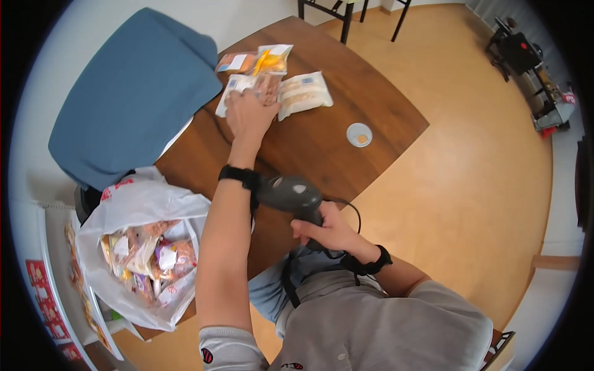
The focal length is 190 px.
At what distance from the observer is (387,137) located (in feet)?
1.33

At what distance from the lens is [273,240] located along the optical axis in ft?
1.29

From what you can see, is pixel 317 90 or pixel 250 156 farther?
pixel 317 90

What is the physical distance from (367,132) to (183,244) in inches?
19.49

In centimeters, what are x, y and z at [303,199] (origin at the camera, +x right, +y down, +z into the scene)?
(0.6, 2.4, 29.0)

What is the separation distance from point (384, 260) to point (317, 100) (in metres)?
0.37

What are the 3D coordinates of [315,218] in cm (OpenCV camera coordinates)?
(2.5, 5.7, 31.0)

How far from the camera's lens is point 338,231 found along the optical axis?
307mm

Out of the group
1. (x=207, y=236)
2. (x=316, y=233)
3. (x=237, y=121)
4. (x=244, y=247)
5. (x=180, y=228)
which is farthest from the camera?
(x=180, y=228)

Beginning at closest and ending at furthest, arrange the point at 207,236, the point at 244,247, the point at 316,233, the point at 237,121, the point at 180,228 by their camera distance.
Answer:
the point at 207,236
the point at 244,247
the point at 316,233
the point at 237,121
the point at 180,228

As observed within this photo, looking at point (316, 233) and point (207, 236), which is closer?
point (207, 236)

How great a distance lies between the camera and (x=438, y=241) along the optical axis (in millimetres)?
1081

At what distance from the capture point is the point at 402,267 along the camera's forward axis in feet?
1.06

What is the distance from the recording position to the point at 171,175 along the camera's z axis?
16.09 inches

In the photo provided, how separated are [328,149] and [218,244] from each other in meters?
0.30

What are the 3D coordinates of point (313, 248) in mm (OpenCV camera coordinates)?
(26, 131, 368)

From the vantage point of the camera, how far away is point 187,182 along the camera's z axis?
40.2cm

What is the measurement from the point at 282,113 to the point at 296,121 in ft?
0.13

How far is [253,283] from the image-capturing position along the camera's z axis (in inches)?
16.63

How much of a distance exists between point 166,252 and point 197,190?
0.17 meters

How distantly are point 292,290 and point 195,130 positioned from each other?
462mm

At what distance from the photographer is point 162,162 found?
1.363 ft

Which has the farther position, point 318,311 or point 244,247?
point 318,311
